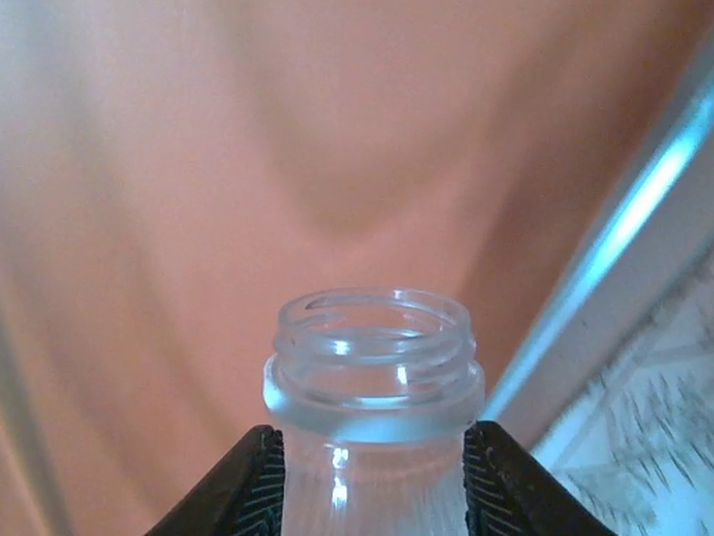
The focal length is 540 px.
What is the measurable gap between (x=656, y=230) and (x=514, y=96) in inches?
1.84

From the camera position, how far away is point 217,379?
0.690 ft

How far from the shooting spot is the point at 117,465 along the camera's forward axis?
0.257 m

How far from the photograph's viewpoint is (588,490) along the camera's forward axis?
0.127m

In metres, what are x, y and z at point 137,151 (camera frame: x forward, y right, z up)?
(0.142, -0.057, 0.031)

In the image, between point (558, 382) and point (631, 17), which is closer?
point (631, 17)

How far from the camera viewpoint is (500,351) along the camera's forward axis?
0.653ft

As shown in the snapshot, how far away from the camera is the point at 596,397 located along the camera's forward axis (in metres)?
0.130

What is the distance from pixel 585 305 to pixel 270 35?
0.104 m

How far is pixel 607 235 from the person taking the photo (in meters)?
0.144

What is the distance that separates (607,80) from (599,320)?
2.34 inches

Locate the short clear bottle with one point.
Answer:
(373, 389)

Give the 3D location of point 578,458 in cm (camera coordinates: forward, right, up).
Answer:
(13.2, 5.5, -4.7)

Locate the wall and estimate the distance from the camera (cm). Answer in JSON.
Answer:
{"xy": [125, 138], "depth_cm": 14.0}

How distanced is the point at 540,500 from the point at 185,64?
11.6 centimetres

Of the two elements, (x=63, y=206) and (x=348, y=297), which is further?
(x=348, y=297)

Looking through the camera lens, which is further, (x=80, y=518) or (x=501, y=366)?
(x=80, y=518)

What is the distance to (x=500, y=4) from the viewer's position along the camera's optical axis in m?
0.119

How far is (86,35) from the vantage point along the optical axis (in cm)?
12.5
